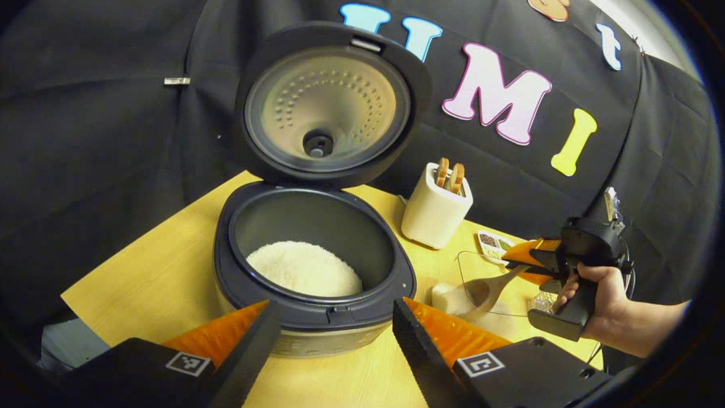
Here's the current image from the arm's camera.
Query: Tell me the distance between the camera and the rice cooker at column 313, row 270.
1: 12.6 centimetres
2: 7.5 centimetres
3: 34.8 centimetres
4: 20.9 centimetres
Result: 3
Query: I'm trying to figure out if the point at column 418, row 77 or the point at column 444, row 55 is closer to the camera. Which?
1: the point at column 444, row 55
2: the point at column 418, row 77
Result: 2
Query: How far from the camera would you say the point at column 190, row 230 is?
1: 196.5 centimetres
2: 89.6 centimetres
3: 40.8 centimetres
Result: 3
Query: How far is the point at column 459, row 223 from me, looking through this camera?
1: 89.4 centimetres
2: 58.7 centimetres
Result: 2
